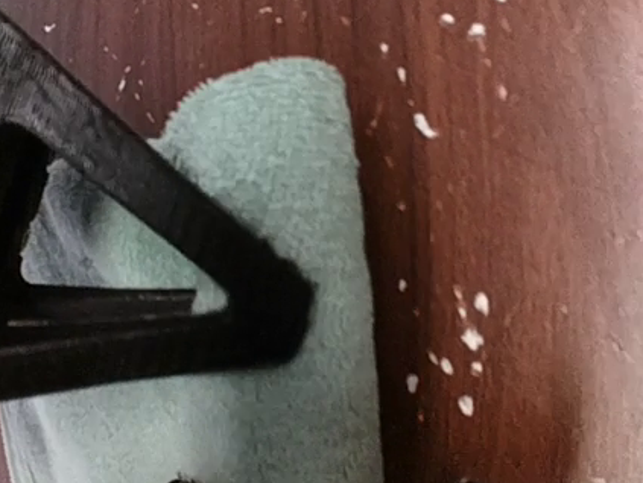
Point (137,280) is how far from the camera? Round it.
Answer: The camera is 12 centimeters from point (137,280).
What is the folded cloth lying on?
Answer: A brown wooden surface
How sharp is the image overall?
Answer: Somewhat soft and grainy
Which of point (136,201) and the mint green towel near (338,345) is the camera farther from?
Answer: That would be the mint green towel near (338,345).
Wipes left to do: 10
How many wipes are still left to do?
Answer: 10 wipes
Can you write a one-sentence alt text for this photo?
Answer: A black gripper finger hovers over a pale green towel on a dark wood surface scattered with white crumbs.
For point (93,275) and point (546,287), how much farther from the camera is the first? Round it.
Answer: About 4 centimeters.
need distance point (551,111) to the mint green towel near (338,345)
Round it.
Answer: About 6 centimeters.
